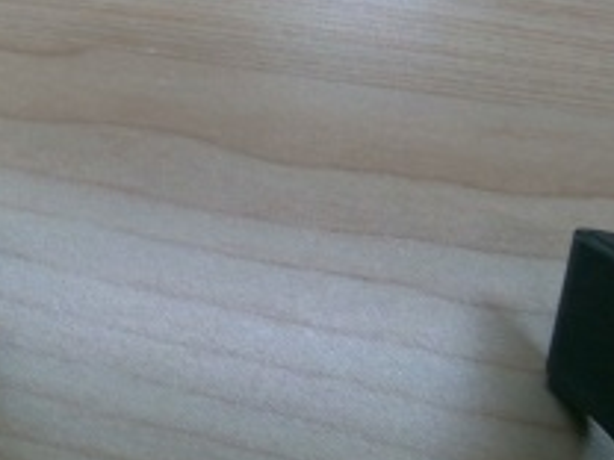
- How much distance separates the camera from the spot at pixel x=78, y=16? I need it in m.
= 0.120
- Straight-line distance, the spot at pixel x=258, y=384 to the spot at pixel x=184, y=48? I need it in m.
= 0.065
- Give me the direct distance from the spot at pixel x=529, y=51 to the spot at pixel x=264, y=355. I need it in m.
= 0.080
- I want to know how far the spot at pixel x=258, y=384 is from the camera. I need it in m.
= 0.096
